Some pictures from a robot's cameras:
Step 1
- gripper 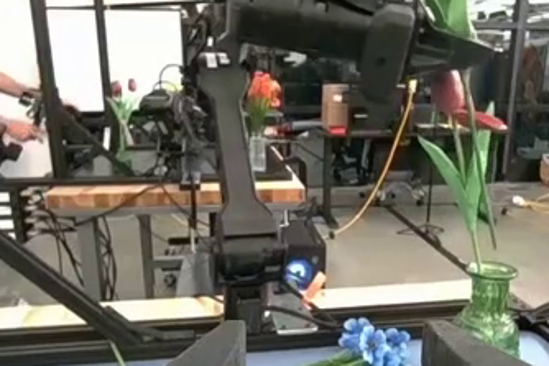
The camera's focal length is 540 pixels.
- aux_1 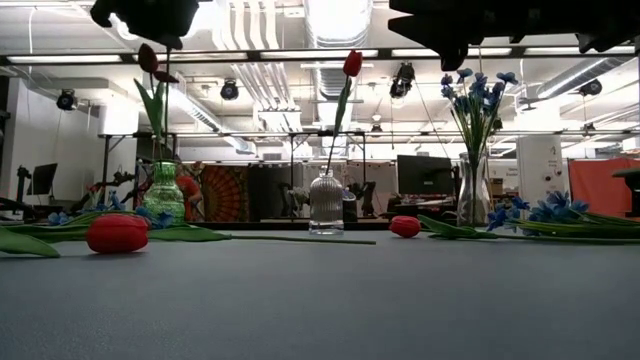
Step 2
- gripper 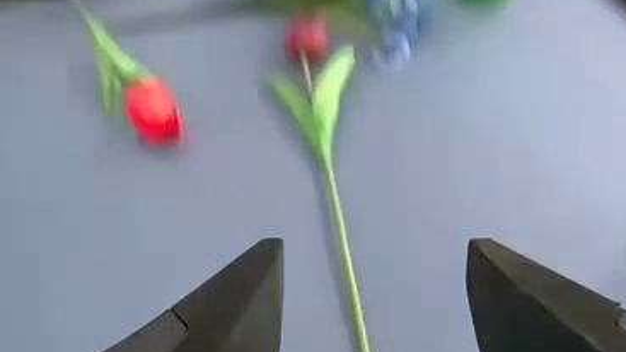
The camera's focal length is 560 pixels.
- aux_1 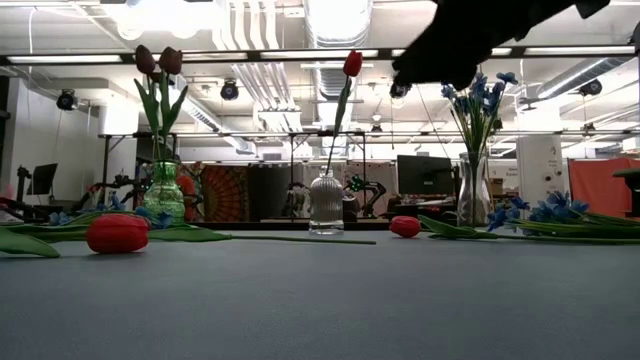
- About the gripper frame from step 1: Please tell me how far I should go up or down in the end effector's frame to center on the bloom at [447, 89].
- up: 3.0 centimeters
